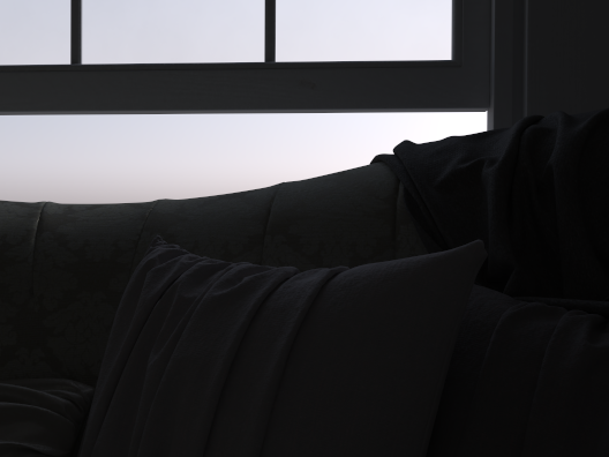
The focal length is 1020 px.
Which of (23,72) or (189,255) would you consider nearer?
(189,255)

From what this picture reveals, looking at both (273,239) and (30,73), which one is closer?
(273,239)

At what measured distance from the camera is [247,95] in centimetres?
221

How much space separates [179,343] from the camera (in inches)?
49.6

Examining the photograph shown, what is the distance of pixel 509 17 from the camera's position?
7.00ft

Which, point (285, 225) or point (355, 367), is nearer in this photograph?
point (355, 367)

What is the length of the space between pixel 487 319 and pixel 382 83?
39.6 inches

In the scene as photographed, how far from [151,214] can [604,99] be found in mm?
974

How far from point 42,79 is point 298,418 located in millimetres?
1331

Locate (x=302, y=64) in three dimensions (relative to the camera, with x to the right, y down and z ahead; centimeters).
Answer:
(0, -35, 221)

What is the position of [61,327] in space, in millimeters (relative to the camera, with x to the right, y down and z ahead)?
(-374, 152, 1557)

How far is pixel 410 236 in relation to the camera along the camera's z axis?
1538 millimetres

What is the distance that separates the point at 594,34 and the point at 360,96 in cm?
49

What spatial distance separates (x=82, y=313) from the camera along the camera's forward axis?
1.56m

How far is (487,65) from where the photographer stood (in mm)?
2186

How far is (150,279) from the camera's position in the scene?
4.59 feet

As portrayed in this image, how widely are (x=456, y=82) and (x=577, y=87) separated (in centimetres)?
25

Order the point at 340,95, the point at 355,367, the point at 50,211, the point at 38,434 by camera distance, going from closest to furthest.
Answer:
the point at 355,367
the point at 38,434
the point at 50,211
the point at 340,95

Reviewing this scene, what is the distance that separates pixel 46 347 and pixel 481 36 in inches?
45.6

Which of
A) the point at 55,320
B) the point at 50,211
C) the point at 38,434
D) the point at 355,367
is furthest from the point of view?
the point at 50,211

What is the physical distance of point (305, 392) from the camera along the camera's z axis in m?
1.16

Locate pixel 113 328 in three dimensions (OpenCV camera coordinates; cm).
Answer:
(-27, 14, 141)

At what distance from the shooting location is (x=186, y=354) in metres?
1.24
